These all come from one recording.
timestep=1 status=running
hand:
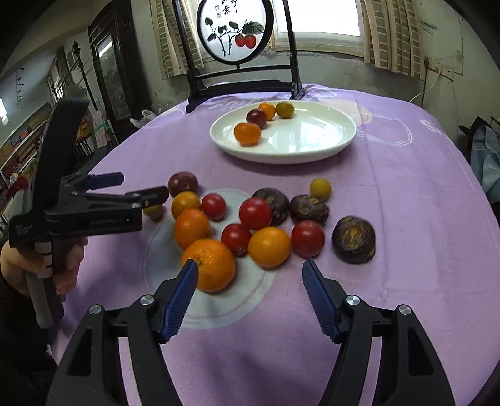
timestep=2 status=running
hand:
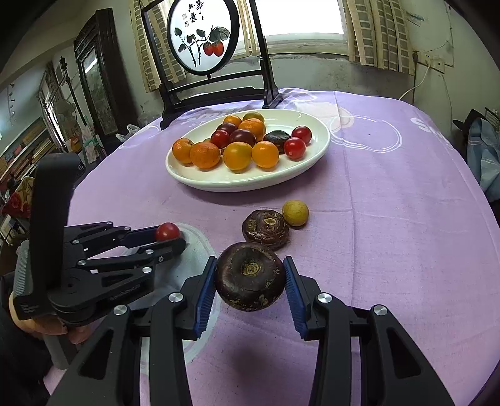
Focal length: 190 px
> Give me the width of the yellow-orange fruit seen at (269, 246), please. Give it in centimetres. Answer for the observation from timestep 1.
3.6 centimetres
